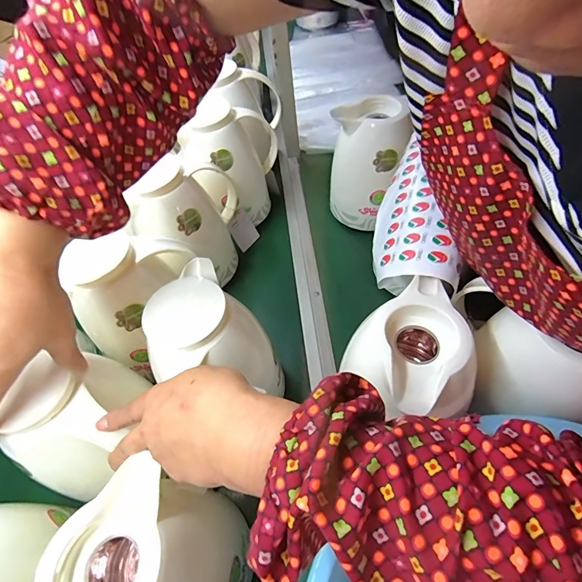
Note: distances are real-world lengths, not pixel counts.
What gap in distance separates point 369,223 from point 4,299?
54.8 centimetres

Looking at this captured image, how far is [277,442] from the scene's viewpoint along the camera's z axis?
0.700 ft

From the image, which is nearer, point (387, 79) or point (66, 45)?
point (66, 45)

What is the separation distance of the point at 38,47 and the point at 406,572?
0.365 meters

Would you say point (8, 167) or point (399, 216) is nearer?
point (8, 167)

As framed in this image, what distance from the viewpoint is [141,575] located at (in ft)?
0.850

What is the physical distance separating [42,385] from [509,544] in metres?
0.358

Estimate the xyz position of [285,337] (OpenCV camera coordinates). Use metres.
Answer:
(-0.008, 0.074, 0.586)

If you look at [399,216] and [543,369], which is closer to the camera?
[543,369]

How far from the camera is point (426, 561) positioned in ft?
0.558

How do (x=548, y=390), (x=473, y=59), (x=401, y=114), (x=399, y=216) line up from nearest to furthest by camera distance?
(x=473, y=59), (x=548, y=390), (x=399, y=216), (x=401, y=114)

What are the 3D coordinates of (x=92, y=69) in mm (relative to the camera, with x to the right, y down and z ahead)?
(-132, -148, 243)

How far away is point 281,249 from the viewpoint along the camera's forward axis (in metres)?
0.707

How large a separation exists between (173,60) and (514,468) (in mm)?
317

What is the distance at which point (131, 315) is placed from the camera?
44.1 cm

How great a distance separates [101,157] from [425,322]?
12.24 inches

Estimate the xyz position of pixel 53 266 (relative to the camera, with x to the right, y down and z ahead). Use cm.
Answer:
(-17.7, -1.8, 27.1)

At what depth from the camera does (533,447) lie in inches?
7.85

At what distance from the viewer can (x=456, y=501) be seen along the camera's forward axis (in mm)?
178

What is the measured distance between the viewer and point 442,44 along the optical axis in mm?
227

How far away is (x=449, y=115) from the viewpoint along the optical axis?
0.260 m

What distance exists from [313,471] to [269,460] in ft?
0.122

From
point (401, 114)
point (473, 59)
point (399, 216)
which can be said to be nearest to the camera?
point (473, 59)
